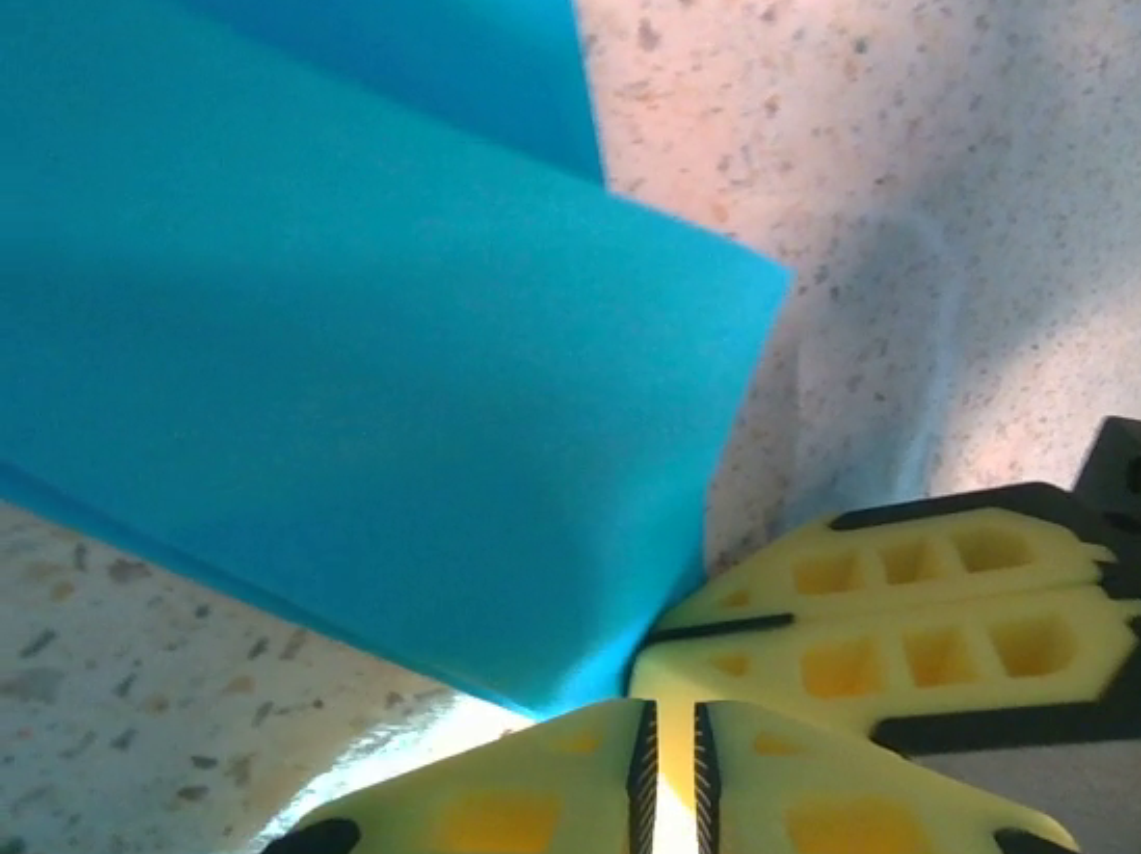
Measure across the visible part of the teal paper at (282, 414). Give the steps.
Physical span ≈ 4.2 cm
Opposite edges: (212, 582), (410, 113)
Span in pixels = √((410 - 212)² + (582 - 113)²) = 509 px
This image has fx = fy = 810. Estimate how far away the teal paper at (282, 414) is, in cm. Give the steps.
Distance = focal length · physical span / span in pixels = 810 · 4.2 / 509 = 6.7 cm
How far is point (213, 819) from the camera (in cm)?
7.5
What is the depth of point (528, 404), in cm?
8.6
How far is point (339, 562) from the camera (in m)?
0.075
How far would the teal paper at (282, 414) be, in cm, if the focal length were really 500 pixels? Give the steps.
Distance = focal length · physical span / span in pixels = 500 · 4.2 / 509 = 4.1 cm
